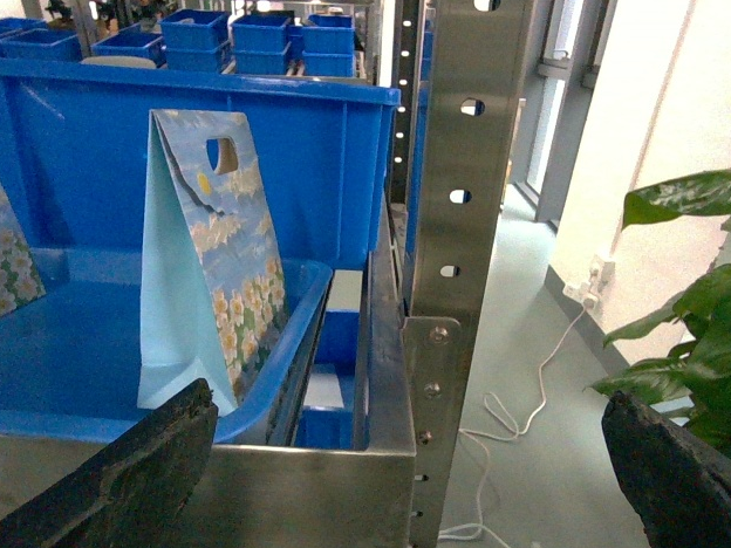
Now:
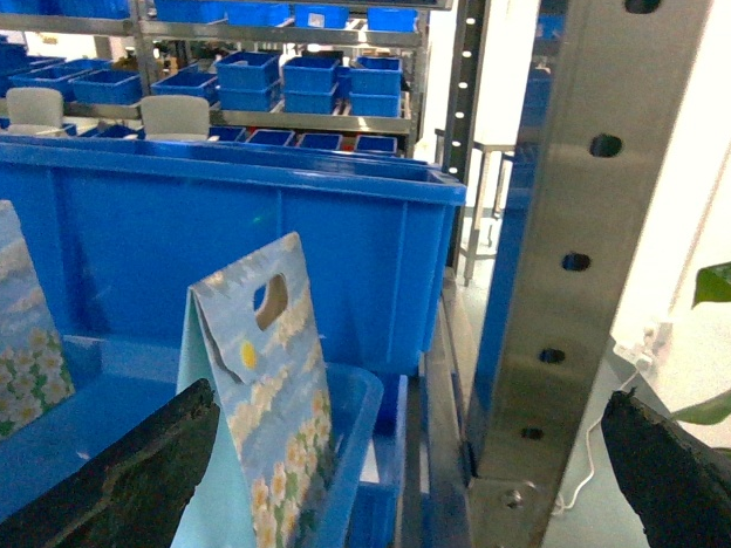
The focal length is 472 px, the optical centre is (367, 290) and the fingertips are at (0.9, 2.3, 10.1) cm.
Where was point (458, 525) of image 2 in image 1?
[396, 363]
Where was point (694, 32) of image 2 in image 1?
out of view
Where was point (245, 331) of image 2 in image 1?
[200, 165]
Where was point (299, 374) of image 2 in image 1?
[252, 233]
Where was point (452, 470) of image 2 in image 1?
[391, 320]
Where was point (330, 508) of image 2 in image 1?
[282, 351]
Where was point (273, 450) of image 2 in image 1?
[230, 277]
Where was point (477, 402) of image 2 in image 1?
[407, 256]
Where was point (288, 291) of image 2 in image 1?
[238, 156]
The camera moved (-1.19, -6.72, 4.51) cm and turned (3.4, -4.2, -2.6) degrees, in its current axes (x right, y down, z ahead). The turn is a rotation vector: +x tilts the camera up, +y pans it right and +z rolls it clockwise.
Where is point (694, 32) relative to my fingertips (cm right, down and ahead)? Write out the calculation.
Same point in image 1: out of view, so can't triangulate
Depth by eye: about 16.1 cm
Right of the camera = (x - centre x) * depth / focal length = (694 - 367) * 16.1 / 472 = 11.2 cm
Down from the camera = (y - centre y) * depth / focal length = (32 - 290) * 16.1 / 472 = -8.8 cm
From the fingertips = (right, down, depth) - fingertips = (11.2, -8.8, 16.1) - (0.9, 2.3, 10.1) = (10.3, -11.1, 6.0) cm
Between the fingers? no
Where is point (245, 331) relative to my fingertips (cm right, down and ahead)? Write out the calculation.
Same point in image 1: (200, 165)
Lens distortion: small
Without the rotation = (200, 165) rotated by (-3.4, 4.2, 2.6) degrees = (245, 191)
Parallax in y = 191 - 331 = -140 px
Pixels from centre = 191 - 290 = -99 px
Depth = (focal length * move down - pixels from centre * move ahead) / parallax = (472 * (-6.72) - (-99) * 4.51) / (-140) = (-3171.84 - (-446.49)) / (-140) = -2725.35 / (-140) = 19.5 cm
Right of the camera = (x - centre x) * depth / focal length = (245 - 367) * 19.5 / 472 = -5.0 cm
Down from the camera = (y - centre y) * depth / focal length = (331 - 290) * 19.5 / 472 = 1.7 cm
From the fingertips = (right, down, depth) - fingertips = (-5.0, 1.7, 19.5) - (0.9, 2.3, 10.1) = (-5.9, -0.6, 9.4) cm
Between the fingers? no
